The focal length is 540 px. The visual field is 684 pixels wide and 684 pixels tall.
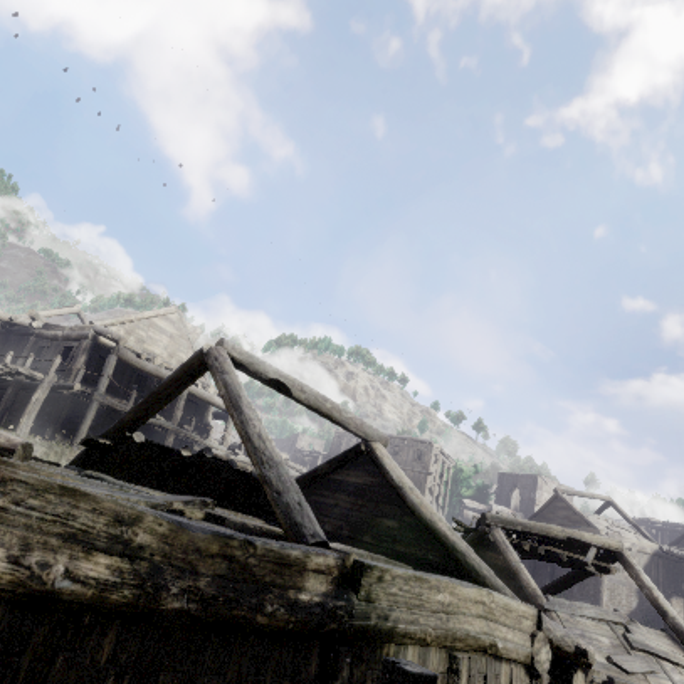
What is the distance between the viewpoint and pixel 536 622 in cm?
914

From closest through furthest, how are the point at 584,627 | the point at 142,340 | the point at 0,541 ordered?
the point at 0,541 < the point at 584,627 < the point at 142,340

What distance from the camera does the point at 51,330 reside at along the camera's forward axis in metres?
26.9

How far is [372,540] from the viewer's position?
39.1ft

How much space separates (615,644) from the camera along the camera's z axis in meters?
14.4

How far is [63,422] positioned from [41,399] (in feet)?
10.9

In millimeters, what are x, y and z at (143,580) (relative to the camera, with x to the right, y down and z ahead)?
(-1662, 1990, 4577)

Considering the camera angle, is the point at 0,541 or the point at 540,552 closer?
the point at 0,541

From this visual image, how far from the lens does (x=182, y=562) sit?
494 cm

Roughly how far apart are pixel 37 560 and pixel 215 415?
31.0 metres

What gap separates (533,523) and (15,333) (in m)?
26.4

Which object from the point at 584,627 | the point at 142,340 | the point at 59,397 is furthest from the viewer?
the point at 142,340

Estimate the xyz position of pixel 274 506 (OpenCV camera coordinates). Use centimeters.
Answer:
(-90, 219, 729)

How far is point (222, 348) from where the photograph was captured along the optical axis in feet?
35.1

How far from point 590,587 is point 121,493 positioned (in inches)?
1612

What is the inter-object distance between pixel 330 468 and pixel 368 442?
1.27 m

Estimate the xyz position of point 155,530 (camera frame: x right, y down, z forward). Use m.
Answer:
(-1.64, 1.65, 4.79)

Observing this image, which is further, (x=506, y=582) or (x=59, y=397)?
(x=59, y=397)

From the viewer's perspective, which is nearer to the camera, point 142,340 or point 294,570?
point 294,570

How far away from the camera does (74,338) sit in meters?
25.4

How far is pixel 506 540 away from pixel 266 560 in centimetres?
1343

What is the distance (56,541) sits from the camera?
4184mm

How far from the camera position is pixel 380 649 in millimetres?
6619
